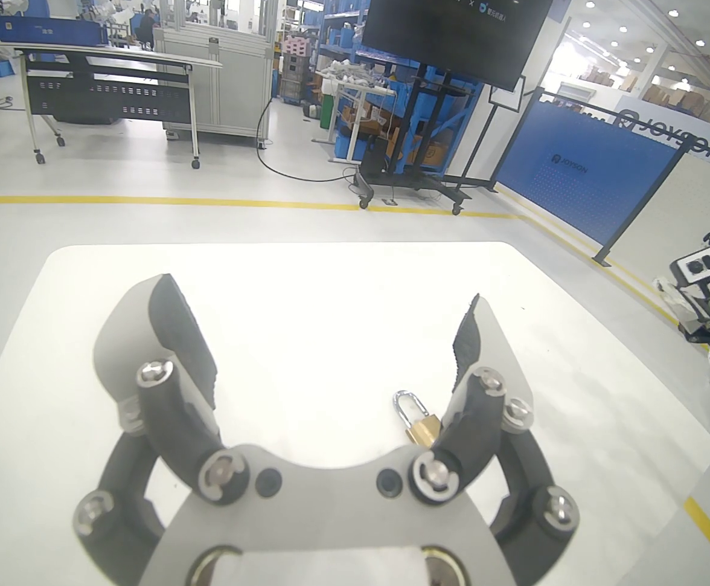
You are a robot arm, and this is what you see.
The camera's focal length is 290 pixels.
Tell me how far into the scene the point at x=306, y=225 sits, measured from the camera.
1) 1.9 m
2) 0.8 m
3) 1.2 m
1) 1.9 m
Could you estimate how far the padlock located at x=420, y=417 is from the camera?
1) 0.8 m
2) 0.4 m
2) 0.4 m
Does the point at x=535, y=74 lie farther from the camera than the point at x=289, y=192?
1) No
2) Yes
2) Yes
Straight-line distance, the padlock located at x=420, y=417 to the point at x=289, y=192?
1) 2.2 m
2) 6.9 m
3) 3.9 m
1) 2.2 m
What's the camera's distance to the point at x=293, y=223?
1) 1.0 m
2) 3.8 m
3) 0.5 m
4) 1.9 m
4) 1.9 m
